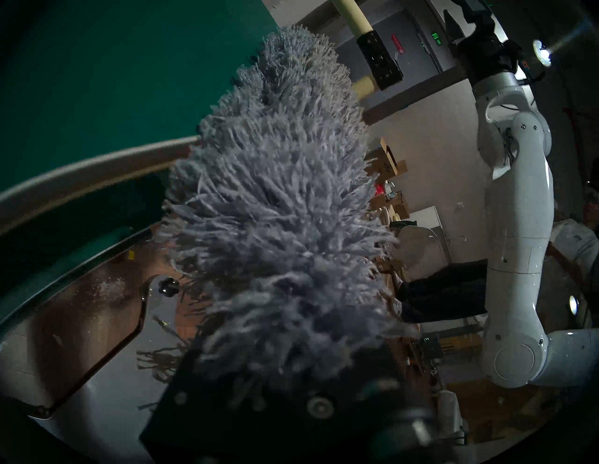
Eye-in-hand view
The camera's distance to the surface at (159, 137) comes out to 11 cm.
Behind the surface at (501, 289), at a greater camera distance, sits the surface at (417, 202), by 339 cm.
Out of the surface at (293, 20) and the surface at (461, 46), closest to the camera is the surface at (461, 46).
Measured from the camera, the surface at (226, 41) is 19 cm away.
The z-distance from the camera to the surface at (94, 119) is 8 cm.
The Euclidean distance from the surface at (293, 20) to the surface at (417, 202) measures 323 cm.
